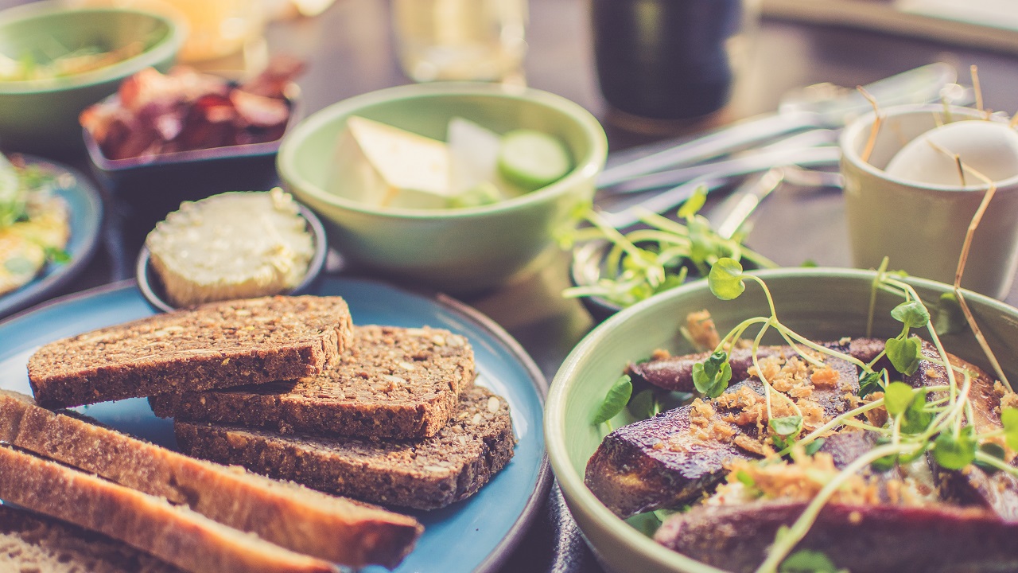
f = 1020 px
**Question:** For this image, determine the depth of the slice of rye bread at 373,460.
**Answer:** approx. 0.311 metres

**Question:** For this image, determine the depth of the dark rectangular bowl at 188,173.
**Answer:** approx. 0.420 metres

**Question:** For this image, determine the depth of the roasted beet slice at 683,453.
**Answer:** approx. 0.281 metres

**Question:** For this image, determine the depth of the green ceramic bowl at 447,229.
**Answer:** approx. 0.378 metres

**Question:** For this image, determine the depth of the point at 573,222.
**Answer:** approx. 0.408 metres

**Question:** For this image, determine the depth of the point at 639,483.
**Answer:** approx. 0.280 metres

